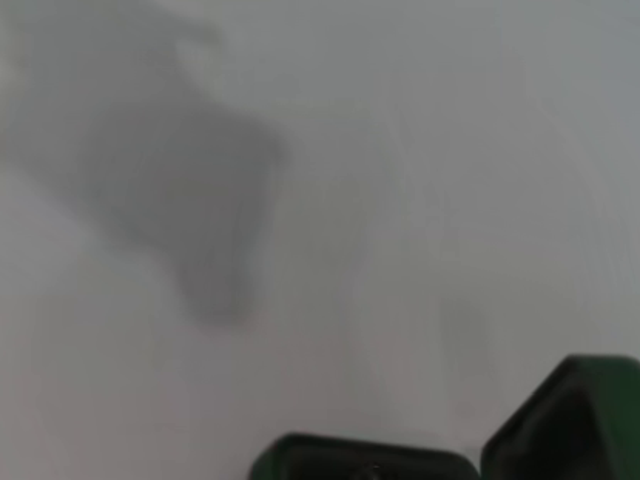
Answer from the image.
Quick one: depth of the spot at pixel (559, 277)? Answer: 0.314m.
Quick one: depth of the spot at pixel (54, 6)? Answer: 0.259m.
Quick one: depth of the spot at pixel (31, 6)? Answer: 0.255m.
Quick one: depth of the spot at pixel (417, 256)? Answer: 0.284m.
